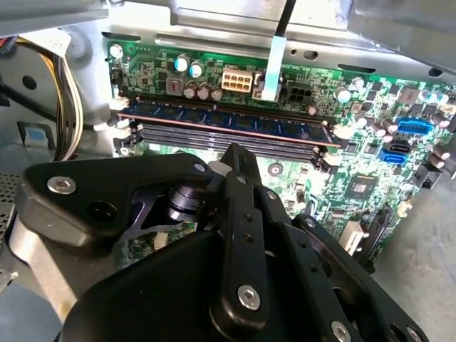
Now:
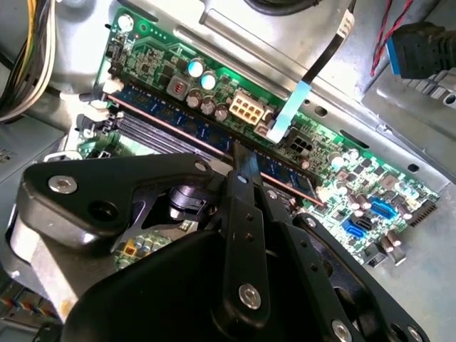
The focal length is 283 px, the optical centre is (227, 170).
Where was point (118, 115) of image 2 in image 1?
[139, 128]
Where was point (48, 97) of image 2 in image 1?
[89, 134]
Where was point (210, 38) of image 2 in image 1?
[187, 33]
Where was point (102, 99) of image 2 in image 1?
[120, 119]
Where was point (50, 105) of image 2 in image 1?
[91, 139]
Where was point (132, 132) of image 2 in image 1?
[156, 138]
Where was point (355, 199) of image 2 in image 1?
[380, 127]
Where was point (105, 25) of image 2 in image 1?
[105, 60]
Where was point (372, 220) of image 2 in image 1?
[410, 141]
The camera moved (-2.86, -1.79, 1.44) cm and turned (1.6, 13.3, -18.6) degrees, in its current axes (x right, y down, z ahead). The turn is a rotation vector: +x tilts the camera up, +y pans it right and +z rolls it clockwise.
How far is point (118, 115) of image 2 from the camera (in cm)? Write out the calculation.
Same point in image 1: (139, 128)
Lens distortion: small
Corrected for the turn = (139, 128) rotated by (-1.6, -13.3, 18.6) degrees = (81, 93)
Parallax in x = 81 - 118 = -37 px
Pixels from centre = 81 - 227 = -146 px
Depth = (focal length * move right - pixels from centre * move ahead) / parallax = (283 * (-2.86) - (-146) * 1.44) / (-37) = (-809.38 - (-210.24)) / (-37) = -599.14 / (-37) = 16.2 cm
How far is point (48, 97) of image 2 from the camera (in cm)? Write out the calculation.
Same point in image 1: (89, 134)
Lens distortion: small
Corrected for the turn = (89, 134) rotated by (-1.6, -13.3, 18.6) degrees = (20, 77)
Parallax in x = 20 - 48 = -28 px
Pixels from centre = 20 - 227 = -207 px
Depth = (focal length * move right - pixels from centre * move ahead) / parallax = (283 * (-2.86) - (-207) * 1.44) / (-28) = (-809.38 - (-298.08)) / (-28) = -511.3 / (-28) = 18.3 cm
